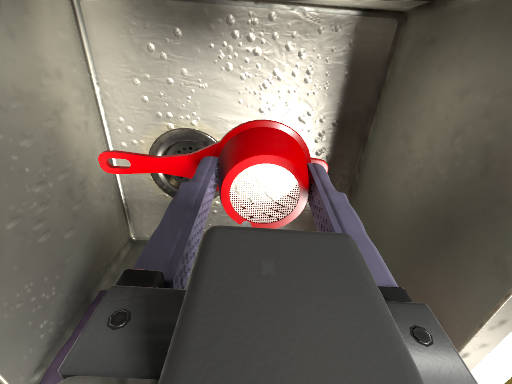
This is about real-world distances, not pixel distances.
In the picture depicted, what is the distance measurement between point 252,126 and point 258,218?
5.8cm

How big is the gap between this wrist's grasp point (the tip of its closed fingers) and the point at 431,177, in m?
0.168

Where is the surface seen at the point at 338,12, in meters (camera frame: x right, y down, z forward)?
(0.086, -0.188, 0.261)

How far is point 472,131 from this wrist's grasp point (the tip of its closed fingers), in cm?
16.6

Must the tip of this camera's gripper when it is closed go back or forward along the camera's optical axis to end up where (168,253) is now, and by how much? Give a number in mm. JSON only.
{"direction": "back", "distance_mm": 83}

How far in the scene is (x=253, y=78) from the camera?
0.293 m

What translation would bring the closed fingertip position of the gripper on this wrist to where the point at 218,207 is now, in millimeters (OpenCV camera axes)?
(-62, 38, 219)

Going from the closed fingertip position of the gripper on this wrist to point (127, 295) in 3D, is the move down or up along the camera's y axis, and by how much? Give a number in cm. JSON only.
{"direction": "down", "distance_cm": 3.9}

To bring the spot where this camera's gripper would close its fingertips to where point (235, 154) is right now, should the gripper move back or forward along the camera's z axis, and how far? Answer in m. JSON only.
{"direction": "back", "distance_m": 0.027}

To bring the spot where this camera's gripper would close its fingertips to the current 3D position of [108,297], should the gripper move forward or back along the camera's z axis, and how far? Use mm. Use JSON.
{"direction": "back", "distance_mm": 109}

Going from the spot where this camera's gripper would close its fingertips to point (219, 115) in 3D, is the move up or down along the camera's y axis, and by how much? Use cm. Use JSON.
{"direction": "up", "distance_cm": 8.3}

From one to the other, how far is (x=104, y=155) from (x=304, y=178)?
131 mm

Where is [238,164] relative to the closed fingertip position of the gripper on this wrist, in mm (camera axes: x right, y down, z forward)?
(-14, -1, -34)

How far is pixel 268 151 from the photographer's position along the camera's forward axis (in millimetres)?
133

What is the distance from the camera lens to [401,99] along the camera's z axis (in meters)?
0.269

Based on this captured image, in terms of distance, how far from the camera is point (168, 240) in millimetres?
91

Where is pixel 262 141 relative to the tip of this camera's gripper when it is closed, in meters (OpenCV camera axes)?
(0.000, -0.015, -0.026)

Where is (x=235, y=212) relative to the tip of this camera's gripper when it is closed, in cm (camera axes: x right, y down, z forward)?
(-1.7, 2.6, -1.8)

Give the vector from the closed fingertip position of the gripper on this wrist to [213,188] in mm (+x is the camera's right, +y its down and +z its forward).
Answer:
(-29, 12, -24)

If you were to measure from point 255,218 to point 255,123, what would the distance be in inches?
2.45
